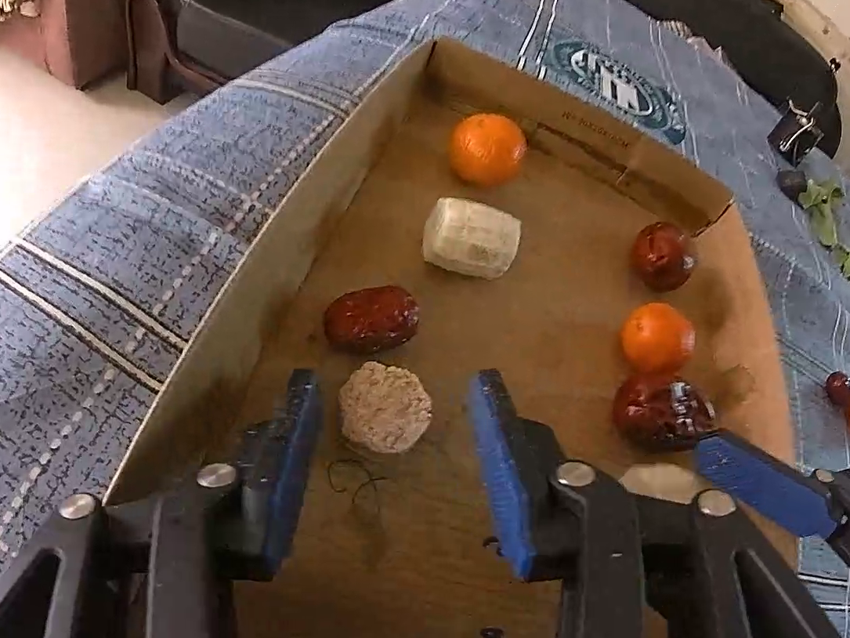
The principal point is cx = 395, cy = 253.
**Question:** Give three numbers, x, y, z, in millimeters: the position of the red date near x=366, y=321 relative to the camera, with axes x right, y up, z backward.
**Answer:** (-9, -20, -144)

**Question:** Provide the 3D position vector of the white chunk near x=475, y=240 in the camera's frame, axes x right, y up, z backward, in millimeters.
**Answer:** (27, 6, -166)

